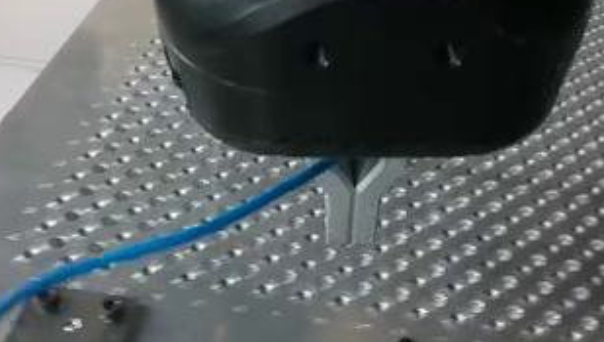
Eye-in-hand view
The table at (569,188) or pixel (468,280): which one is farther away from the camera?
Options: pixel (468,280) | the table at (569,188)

the table at (569,188)

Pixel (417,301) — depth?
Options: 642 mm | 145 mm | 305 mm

305 mm

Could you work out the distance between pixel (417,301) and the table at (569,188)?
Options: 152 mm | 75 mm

152 mm

